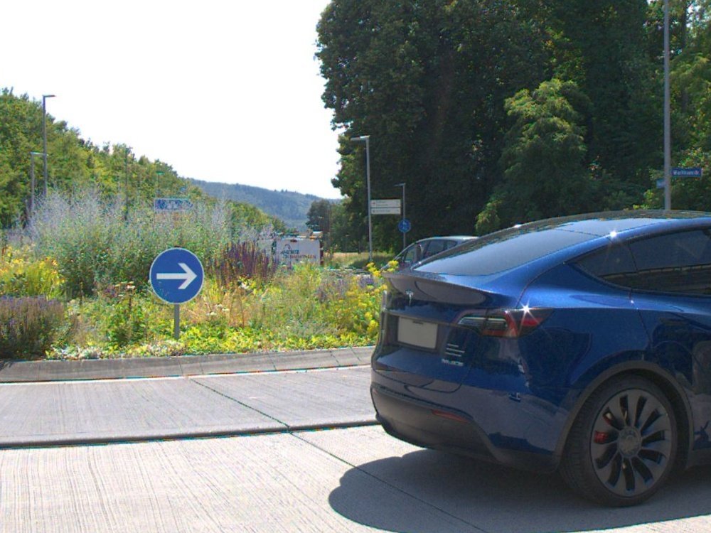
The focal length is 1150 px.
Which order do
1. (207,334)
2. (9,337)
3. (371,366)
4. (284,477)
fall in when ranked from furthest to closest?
1. (207,334)
2. (9,337)
3. (284,477)
4. (371,366)

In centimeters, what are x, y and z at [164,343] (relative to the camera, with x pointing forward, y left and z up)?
(1215, 201, -77)

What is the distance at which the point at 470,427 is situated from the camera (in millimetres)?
6097

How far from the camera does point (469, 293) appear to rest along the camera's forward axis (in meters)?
6.24

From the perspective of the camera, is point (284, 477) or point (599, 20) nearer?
point (284, 477)

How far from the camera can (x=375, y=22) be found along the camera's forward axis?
195ft

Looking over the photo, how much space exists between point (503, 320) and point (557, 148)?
45522 millimetres

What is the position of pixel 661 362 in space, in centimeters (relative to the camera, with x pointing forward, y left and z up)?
(644, -173, -52)

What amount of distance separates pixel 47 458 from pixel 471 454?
10.4 ft

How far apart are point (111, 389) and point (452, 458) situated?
16.6ft

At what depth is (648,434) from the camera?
21.1ft

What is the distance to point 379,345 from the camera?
6620mm

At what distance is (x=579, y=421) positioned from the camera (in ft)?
20.3

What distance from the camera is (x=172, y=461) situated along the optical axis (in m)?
7.72

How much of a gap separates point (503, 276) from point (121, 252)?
1030 cm

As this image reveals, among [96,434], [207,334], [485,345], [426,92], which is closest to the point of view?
[485,345]

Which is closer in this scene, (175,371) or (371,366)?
(371,366)

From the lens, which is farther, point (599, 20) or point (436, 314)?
point (599, 20)

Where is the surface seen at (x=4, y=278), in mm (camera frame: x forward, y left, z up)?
(14176, 4302, -138)

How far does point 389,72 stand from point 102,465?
4923cm

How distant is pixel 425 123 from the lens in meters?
61.1

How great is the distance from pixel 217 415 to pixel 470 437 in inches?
128

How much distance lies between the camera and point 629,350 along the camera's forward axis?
638 cm
